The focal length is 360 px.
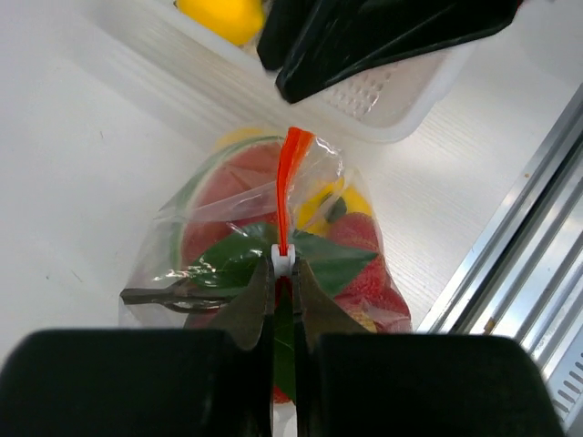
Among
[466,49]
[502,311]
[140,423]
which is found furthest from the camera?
[502,311]

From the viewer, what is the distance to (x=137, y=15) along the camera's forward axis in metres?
0.401

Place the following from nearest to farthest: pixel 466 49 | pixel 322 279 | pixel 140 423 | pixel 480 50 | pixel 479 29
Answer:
pixel 140 423
pixel 479 29
pixel 322 279
pixel 466 49
pixel 480 50

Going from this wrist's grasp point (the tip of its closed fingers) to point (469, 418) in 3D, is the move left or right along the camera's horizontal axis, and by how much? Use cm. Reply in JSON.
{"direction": "right", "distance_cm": 1.7}

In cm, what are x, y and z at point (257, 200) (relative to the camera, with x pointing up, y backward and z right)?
(1.1, -18.4, -1.8)

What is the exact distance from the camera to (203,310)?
0.503 feet

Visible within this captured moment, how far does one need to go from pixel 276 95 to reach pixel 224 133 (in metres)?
0.071

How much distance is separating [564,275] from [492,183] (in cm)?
11.9

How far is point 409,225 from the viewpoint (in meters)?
0.371

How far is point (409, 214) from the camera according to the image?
1.222 feet

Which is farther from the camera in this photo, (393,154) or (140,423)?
(393,154)

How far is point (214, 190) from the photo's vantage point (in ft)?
0.663

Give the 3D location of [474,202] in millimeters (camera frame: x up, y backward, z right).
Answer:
(20, -373, 192)

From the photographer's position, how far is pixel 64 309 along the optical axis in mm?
365

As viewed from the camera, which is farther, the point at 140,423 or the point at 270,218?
the point at 270,218

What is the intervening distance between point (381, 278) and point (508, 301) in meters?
0.263

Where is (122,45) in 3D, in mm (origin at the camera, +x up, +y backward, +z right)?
(199, -397, -192)

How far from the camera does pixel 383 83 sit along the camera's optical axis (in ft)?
1.253

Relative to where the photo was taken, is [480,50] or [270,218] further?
[480,50]

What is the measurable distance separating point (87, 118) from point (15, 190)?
10.9cm

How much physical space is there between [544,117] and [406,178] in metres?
0.168

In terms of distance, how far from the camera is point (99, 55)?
39.6cm

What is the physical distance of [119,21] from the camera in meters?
0.400

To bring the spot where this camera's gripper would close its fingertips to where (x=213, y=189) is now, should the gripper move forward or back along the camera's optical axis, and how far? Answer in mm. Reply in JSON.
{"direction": "forward", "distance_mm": 53}

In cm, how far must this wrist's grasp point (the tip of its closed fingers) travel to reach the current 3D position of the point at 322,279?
2.2

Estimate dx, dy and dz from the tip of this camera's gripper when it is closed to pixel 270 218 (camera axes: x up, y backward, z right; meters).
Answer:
(0.021, -0.024, -0.009)

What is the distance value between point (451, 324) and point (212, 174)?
29.0 cm
